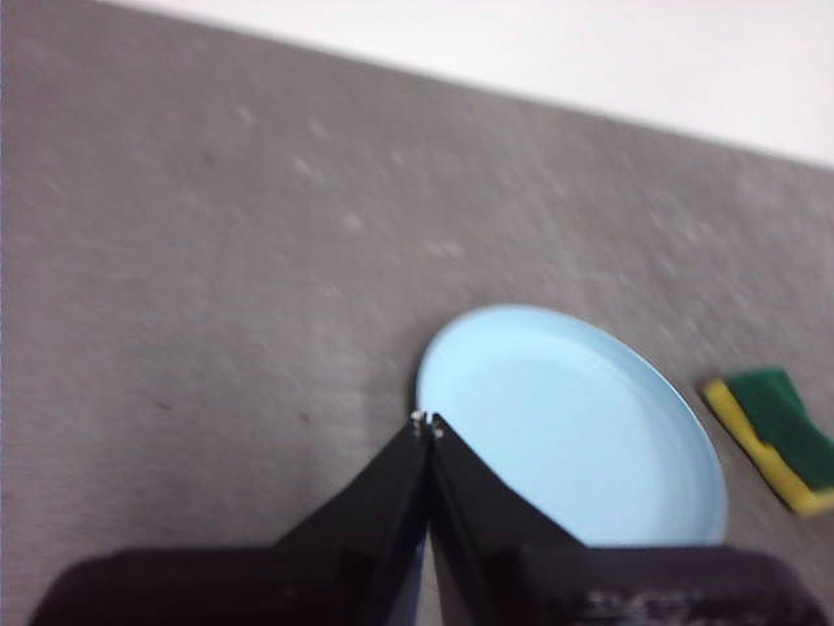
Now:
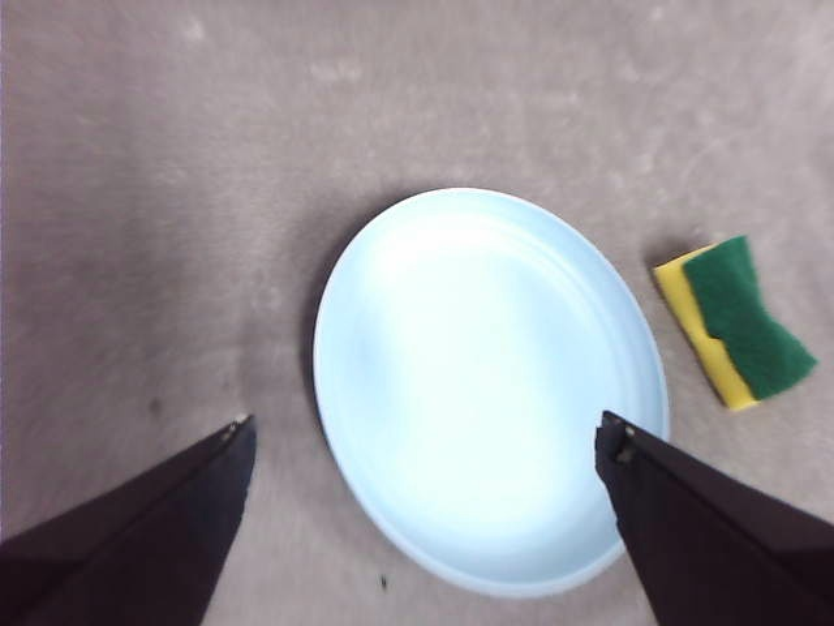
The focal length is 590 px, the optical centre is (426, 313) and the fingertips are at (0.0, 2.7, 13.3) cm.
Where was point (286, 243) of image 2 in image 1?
[401, 336]
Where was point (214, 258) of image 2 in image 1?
[352, 339]
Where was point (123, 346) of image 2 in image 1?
[287, 379]
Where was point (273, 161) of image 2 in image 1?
[396, 291]
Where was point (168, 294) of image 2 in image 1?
[319, 355]
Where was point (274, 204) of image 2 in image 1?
[394, 314]
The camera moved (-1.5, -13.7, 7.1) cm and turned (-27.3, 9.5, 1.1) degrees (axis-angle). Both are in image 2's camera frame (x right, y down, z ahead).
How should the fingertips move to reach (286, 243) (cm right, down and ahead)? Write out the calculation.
Same point in image 1: (401, 336)
Lens distortion: small
Without the rotation = (401, 336) rotated by (27.3, -9.5, -1.1) degrees = (289, 35)
Disparity in y = 35 - 243 = -208 px
Pixels from centre = 35 - 313 = -278 px
Depth = (focal length · move down - pixels from centre · move ahead) / disparity = (590 · (-13.7) - (-278) · 7.1) / (-208) = (-8083 - (-1973.8)) / (-208) = -6109.2 / (-208) = 29.4 cm
Right of the camera = (x - centre x) · depth / focal length = (286 - 426) · 29.4 / 590 = -7.0 cm
Down from the camera = (y - centre y) · depth / focal length = (243 - 313) · 29.4 / 590 = -3.5 cm
From the fingertips = (right, down, depth) - fingertips = (-7.0, -3.5, 29.4) - (0.0, 2.7, 13.3) = (-7.0, -6.2, 16.1) cm
Between the fingers? no
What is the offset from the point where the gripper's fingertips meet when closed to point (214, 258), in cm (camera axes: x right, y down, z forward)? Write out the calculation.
Same point in image 1: (352, 339)
Lens distortion: small
Without the rotation = (352, 339) rotated by (27.3, -9.5, -1.1) degrees = (232, 38)
Disparity in y = 38 - 258 = -220 px
Pixels from centre = 38 - 313 = -275 px
Depth = (focal length · move down - pixels from centre · move ahead) / disparity = (590 · (-13.7) - (-275) · 7.1) / (-220) = (-8083 - (-1952.5)) / (-220) = -6130.5 / (-220) = 27.9 cm
Right of the camera = (x - centre x) · depth / focal length = (214 - 426) · 27.9 / 590 = -10.0 cm
Down from the camera = (y - centre y) · depth / focal length = (258 - 313) · 27.9 / 590 = -2.6 cm
From the fingertips = (right, down, depth) - fingertips = (-10.0, -2.6, 27.9) - (0.0, 2.7, 13.3) = (-10.0, -5.3, 14.6) cm
Between the fingers? no
